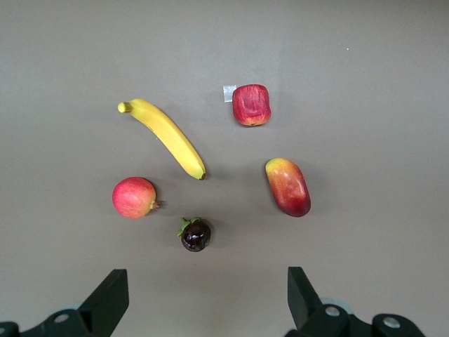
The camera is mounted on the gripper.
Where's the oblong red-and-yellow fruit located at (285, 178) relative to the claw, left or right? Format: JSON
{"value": "right"}
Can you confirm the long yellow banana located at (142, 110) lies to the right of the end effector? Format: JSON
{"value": false}
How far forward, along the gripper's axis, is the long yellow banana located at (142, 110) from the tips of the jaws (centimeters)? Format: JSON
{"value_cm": 32.5}
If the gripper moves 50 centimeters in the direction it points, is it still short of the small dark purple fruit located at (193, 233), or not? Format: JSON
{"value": false}
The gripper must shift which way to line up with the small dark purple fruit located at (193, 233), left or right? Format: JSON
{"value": "left"}
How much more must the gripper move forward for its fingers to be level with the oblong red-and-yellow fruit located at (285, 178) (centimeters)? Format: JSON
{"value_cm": 32.7}
